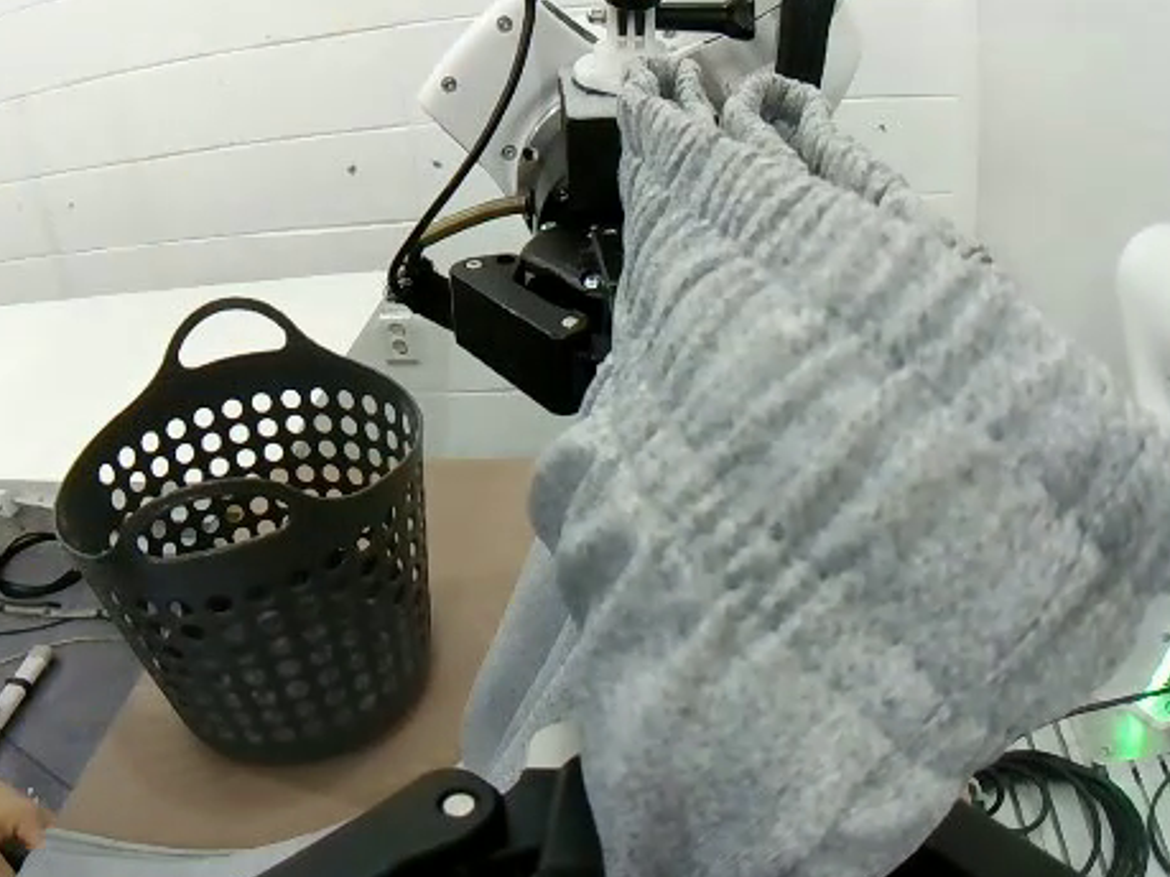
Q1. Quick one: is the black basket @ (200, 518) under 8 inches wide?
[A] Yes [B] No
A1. B

